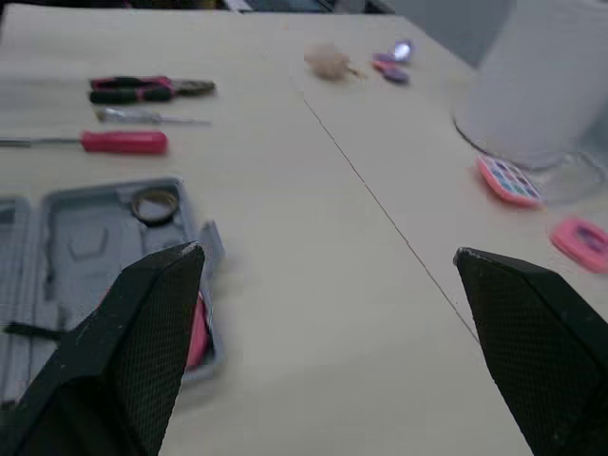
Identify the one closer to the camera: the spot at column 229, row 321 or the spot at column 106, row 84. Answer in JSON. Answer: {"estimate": "spot at column 229, row 321"}
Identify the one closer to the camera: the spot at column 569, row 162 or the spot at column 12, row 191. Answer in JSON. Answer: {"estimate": "spot at column 12, row 191"}
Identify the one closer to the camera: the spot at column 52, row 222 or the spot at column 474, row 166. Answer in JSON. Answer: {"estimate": "spot at column 52, row 222"}
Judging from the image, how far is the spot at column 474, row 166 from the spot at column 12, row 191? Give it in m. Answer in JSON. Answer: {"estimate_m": 0.528}
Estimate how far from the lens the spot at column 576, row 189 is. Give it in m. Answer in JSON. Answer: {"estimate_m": 0.485}
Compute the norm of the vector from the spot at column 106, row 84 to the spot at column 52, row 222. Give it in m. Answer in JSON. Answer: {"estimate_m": 0.237}
